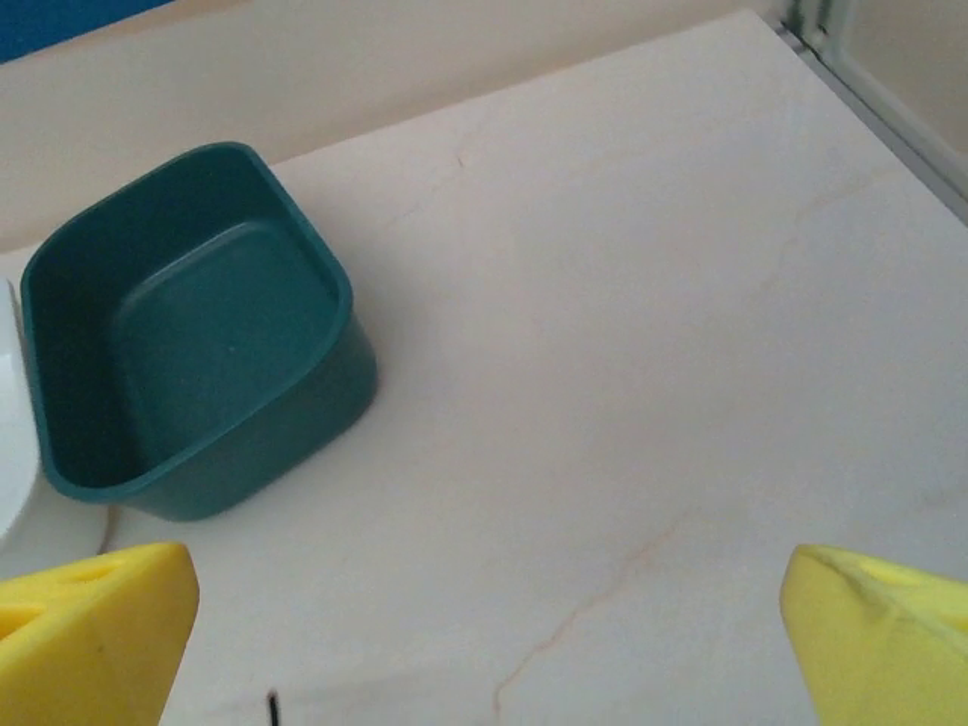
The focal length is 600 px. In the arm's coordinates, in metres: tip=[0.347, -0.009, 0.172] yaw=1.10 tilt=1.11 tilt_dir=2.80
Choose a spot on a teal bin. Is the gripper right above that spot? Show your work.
Teal bin: pixel (200, 354)
Spot straight below the gripper: (591, 701)
Error right in the picture: about -0.225 m
Error up in the picture: about 0.195 m
Picture right, in the arm's axes = (cos(yaw), sin(yaw)) = (cos(1.10), sin(1.10)) = (0.454, 0.891)
Picture up, in the arm's axes = (-sin(yaw), cos(yaw)) = (-0.891, 0.454)
Move = error right * picture right + error up * picture up = -0.225 * (0.454, 0.891) + 0.195 * (-0.891, 0.454) = (-0.276, -0.112) m
Goal = tip + move = (0.347, -0.009) + (-0.276, -0.112) = (0.071, -0.121) m
Distance to move = sqrt((-0.276)^2 + (-0.112)^2) = 0.298 m
Lined up (within 0.02 m)? 0.298 >= 0.02, so no
